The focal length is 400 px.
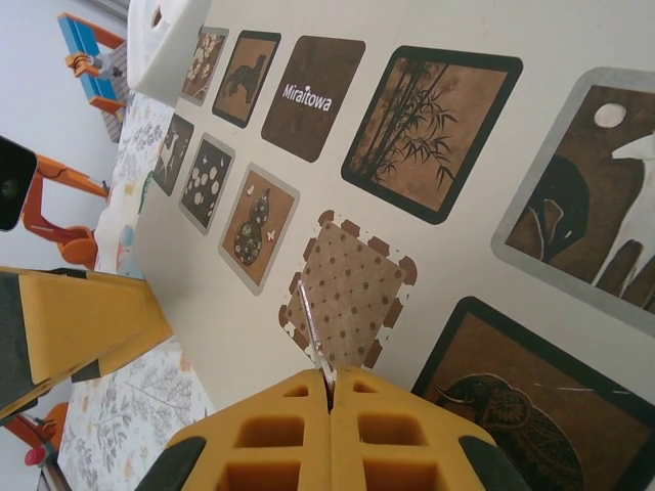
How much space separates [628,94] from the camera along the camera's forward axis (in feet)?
0.222

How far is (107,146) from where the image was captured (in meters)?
0.673

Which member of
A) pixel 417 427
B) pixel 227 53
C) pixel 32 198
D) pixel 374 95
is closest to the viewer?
pixel 417 427

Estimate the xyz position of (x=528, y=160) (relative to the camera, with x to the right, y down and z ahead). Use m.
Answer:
(0.039, -0.016, 0.078)

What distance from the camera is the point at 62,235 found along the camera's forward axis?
2.052ft

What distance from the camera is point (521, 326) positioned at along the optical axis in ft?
0.243

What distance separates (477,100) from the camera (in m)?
0.088

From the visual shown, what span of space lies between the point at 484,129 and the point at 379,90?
0.118 ft

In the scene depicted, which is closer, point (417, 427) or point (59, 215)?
point (417, 427)

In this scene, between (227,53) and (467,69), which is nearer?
(467,69)

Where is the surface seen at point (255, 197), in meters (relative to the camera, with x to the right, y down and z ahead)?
(-0.027, -0.017, 0.147)

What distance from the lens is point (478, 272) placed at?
8.1 centimetres

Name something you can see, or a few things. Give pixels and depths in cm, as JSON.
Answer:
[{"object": "silver key", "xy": [314, 331], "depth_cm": 11.2}]

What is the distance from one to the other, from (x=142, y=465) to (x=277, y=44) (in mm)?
382

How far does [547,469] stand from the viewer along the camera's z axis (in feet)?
0.223

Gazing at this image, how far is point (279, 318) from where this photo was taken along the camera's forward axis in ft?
0.411

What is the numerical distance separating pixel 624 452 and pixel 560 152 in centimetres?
5.0

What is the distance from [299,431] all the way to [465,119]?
2.88 inches
